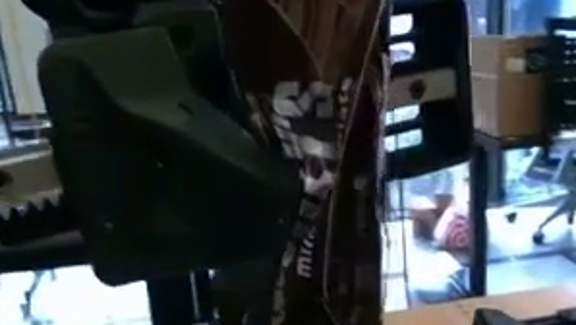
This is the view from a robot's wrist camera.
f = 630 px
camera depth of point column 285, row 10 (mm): 111
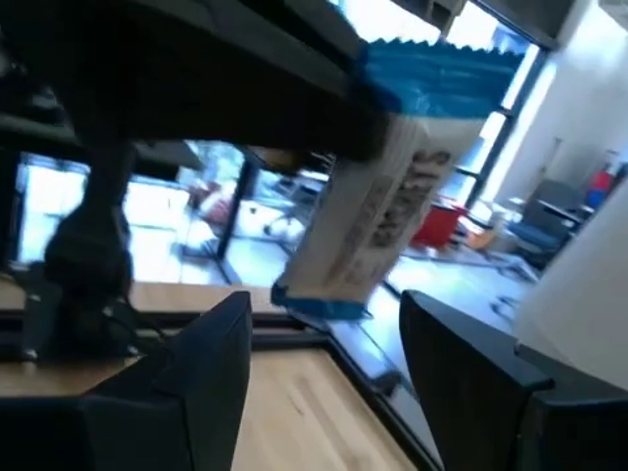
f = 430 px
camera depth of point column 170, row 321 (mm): 595
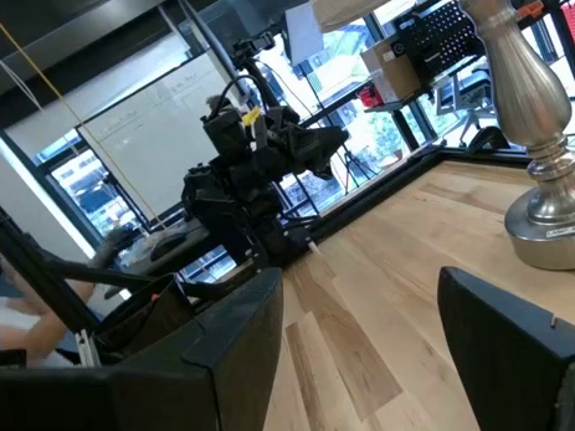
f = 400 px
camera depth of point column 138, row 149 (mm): 3517
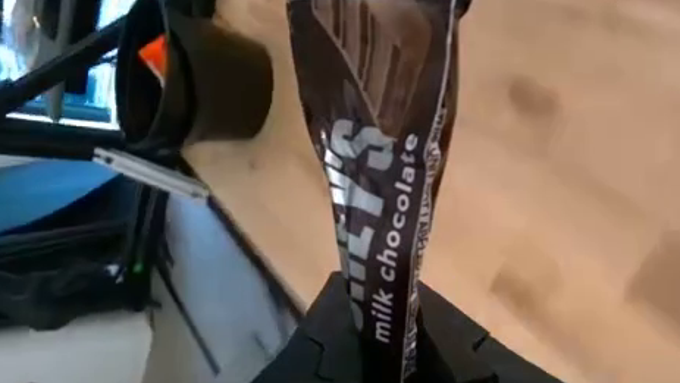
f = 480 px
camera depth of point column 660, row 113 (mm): 233
